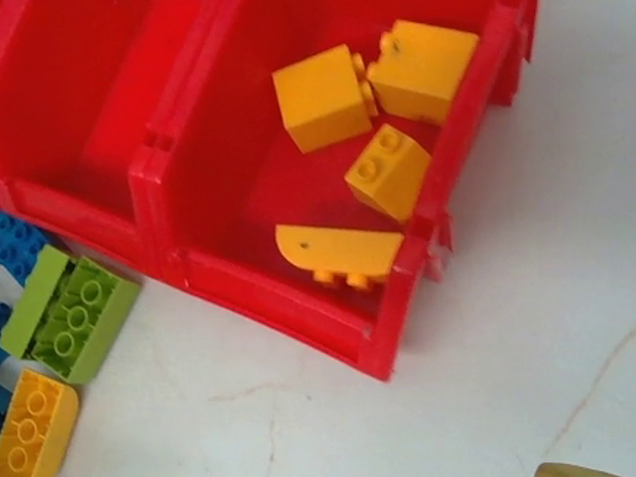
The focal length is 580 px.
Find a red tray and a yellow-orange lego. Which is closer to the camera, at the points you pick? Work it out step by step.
Red tray: at (78, 79), depth ≈ 33.6 cm
Yellow-orange lego: at (324, 91), depth ≈ 26.9 cm
Comparison: 26.9 < 33.6
Closer: yellow-orange lego
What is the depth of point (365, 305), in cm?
26.4
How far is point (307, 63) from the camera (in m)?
0.275
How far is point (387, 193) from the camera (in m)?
0.257
